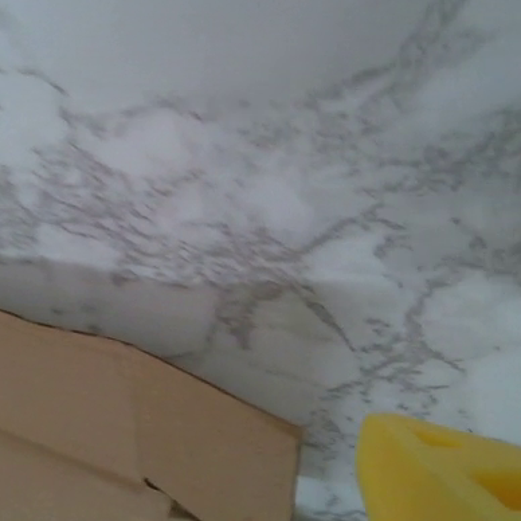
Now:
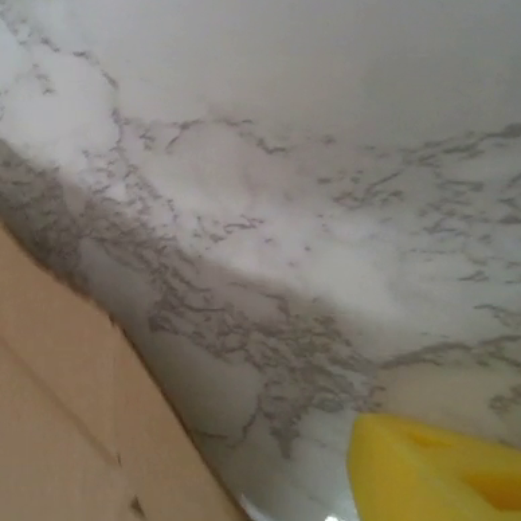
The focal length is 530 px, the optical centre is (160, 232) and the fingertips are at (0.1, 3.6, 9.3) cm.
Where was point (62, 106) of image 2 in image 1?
[10, 117]
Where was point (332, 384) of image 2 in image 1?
[271, 277]
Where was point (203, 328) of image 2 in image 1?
[163, 268]
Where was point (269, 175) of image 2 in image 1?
[203, 136]
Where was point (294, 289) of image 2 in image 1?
[233, 214]
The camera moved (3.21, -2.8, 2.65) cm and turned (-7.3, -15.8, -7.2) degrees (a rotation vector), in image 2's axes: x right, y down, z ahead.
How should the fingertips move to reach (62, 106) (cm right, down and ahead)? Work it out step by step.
In image 1: (10, 117)
Lens distortion: small
Corrected for the turn = (10, 117) rotated by (7.3, 15.8, 7.2) degrees = (177, 40)
Parallax in x = 177 - 62 = 115 px
Pixels from centre = 177 - 160 = 17 px
Depth = (focal length * move right - pixels from centre * move ahead) / parallax = (530 * 3.21 - 17 * 2.65) / 115 = (1701.3 - 45.05) / 115 = 1656.25 / 115 = 14.4 cm
Right of the camera = (x - centre x) * depth / focal length = (62 - 160) * 14.4 / 530 = -2.7 cm
Down from the camera = (y - centre y) * depth / focal length = (106 - 232) * 14.4 / 530 = -3.4 cm
Offset = (right, down, depth) - fingertips = (-2.7, -3.4, 14.4) - (0.1, 3.6, 9.3) = (-2.8, -7.0, 5.1) cm
Between the fingers? no
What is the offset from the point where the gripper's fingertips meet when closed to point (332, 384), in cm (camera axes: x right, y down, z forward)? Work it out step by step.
In image 1: (271, 277)
Lens distortion: small
Corrected for the turn = (271, 277) rotated by (7.3, 15.8, 7.2) degrees = (433, 235)
Parallax in y = 235 - 384 = -149 px
Pixels from centre = 235 - 232 = 3 px
Depth = (focal length * move down - pixels from centre * move ahead) / parallax = (530 * (-2.8) - 3 * 2.65) / (-149) = (-1484 - 7.95) / (-149) = -1491.95 / (-149) = 10.0 cm
Right of the camera = (x - centre x) * depth / focal length = (332 - 160) * 10.0 / 530 = 3.2 cm
Down from the camera = (y - centre y) * depth / focal length = (384 - 232) * 10.0 / 530 = 2.9 cm
Offset = (right, down, depth) - fingertips = (3.2, 2.9, 10.0) - (0.1, 3.6, 9.3) = (3.1, -0.7, 0.7) cm
Between the fingers? maybe
